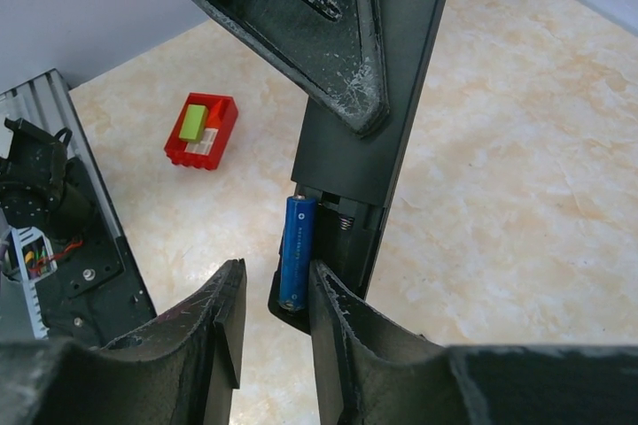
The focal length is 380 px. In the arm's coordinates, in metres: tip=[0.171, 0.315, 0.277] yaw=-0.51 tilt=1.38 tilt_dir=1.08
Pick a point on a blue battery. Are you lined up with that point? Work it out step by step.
Blue battery: pixel (299, 205)
Spot straight below the gripper: (275, 267)
Gap right in the image: about 0.012 m
Gap up in the image: about 0.014 m
Image right, in the arm's axes = (cos(yaw), sin(yaw)) = (cos(-0.51), sin(-0.51)) = (0.873, -0.488)
Image up, in the arm's axes = (-sin(yaw), cos(yaw)) = (0.488, 0.873)
Move = gap right * image right + gap up * image up = 0.012 * (0.873, -0.488) + 0.014 * (0.488, 0.873) = (0.017, 0.006) m
Goal = tip + move = (0.171, 0.315) + (0.017, 0.006) = (0.188, 0.321) m
Distance to move = sqrt(0.017^2 + 0.006^2) = 0.018 m
Lined up (within 0.02 m)? 0.018 < 0.02, so yes
